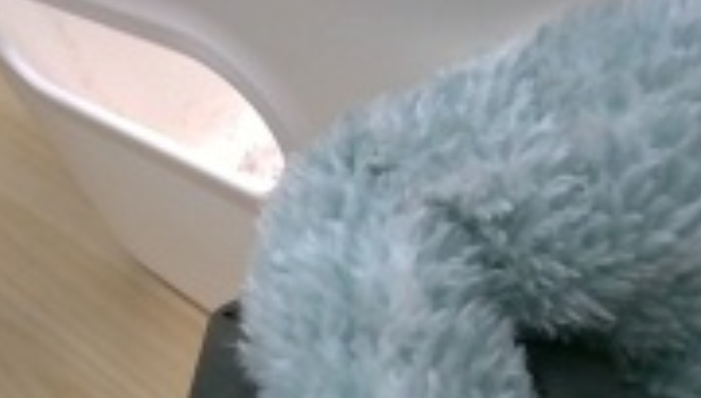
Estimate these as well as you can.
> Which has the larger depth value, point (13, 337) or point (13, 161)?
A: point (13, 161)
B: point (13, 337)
A
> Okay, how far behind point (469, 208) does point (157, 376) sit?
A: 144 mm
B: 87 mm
A
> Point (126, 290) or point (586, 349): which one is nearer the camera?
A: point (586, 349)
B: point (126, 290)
A
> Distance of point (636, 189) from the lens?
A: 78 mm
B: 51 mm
A
